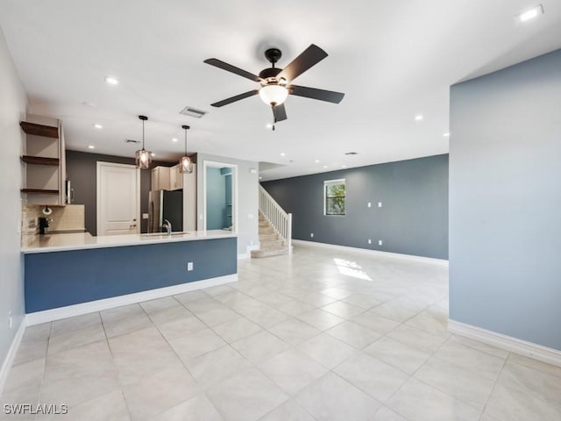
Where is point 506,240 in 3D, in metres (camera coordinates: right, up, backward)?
(2.19, -0.29, -2.44)

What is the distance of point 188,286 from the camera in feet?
13.3

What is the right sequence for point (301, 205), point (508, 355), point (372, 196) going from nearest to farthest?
point (508, 355) → point (372, 196) → point (301, 205)

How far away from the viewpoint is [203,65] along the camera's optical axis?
2428 mm

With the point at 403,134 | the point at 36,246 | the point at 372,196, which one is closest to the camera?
the point at 36,246

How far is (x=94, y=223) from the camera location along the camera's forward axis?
19.4 feet

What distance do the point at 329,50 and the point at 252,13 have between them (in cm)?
75

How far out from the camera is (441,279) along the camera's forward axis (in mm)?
4910

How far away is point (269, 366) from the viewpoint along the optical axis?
213cm

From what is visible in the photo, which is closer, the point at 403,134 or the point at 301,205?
the point at 403,134

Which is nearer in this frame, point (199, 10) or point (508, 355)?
point (199, 10)

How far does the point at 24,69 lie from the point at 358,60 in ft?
10.8

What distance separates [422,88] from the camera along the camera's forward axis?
2.85 m

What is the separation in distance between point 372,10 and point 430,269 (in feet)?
18.3

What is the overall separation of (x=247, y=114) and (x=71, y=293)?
326 cm

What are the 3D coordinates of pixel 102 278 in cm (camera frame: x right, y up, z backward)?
(-235, -89, -331)

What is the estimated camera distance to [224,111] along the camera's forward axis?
3.58 m

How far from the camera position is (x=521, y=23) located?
6.04 ft

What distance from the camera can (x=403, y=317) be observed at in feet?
10.3

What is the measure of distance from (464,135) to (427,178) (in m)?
4.28

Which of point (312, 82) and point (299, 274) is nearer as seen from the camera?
point (312, 82)

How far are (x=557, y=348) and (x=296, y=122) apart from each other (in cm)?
383

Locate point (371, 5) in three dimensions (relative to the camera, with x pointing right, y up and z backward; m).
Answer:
(0.62, 1.40, -1.72)
